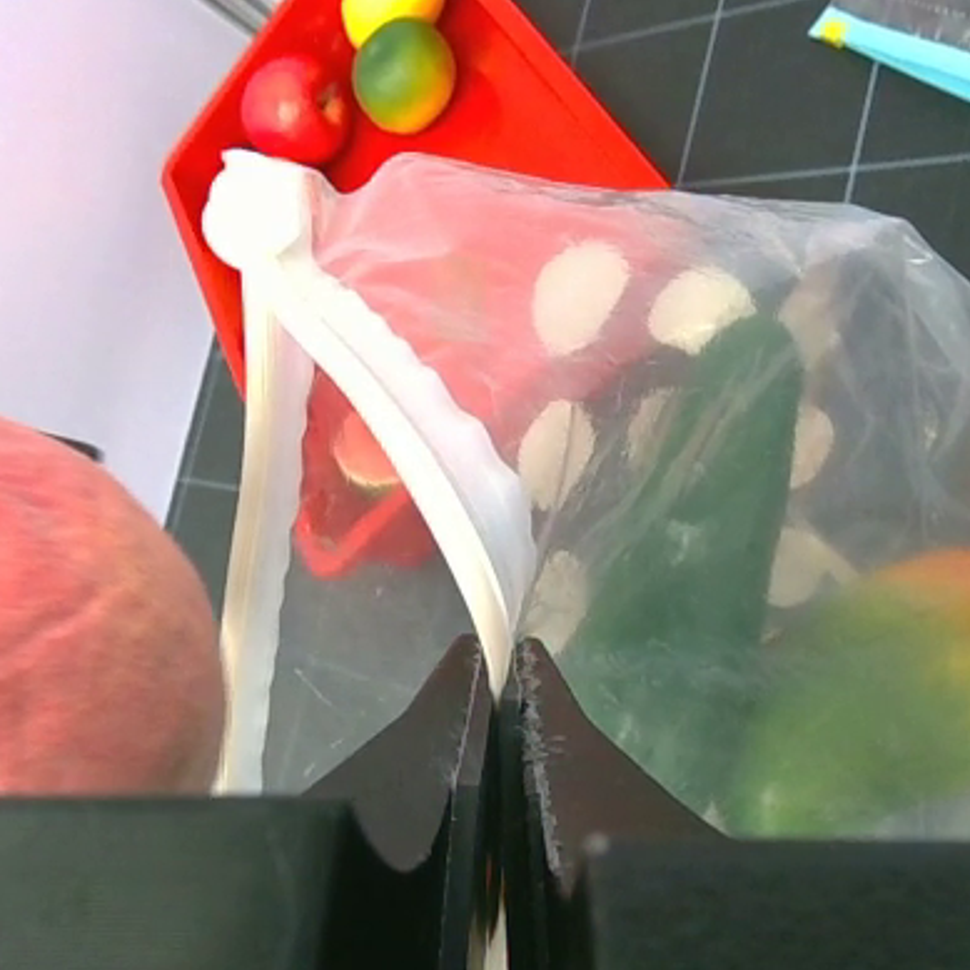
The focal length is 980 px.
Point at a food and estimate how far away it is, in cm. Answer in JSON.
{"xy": [292, 103], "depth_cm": 70.7}
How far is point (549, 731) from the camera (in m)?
0.102
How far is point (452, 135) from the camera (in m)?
0.683
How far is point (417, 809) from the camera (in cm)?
8.0
